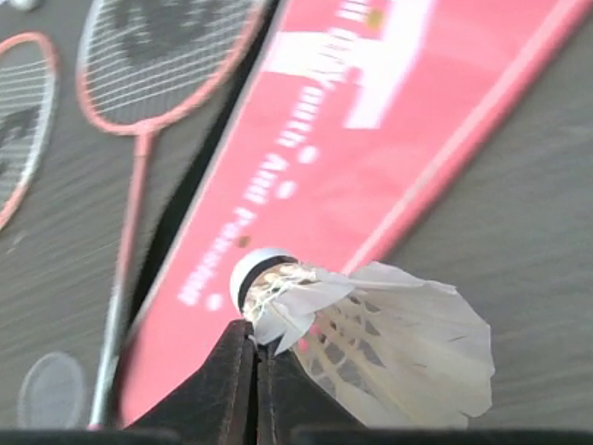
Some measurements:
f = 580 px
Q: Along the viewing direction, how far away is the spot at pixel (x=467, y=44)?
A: 31.2 centimetres.
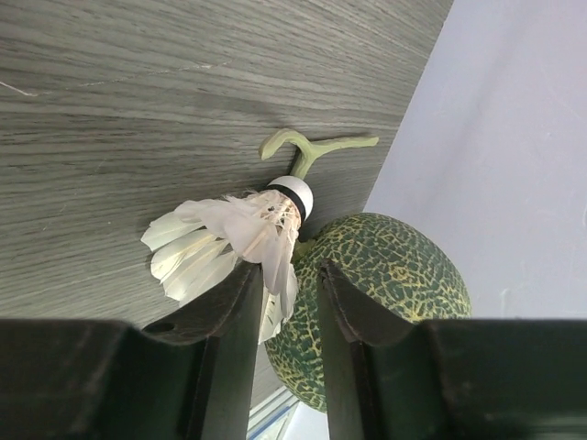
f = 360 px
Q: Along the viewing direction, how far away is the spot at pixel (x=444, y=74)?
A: 27.9 centimetres.
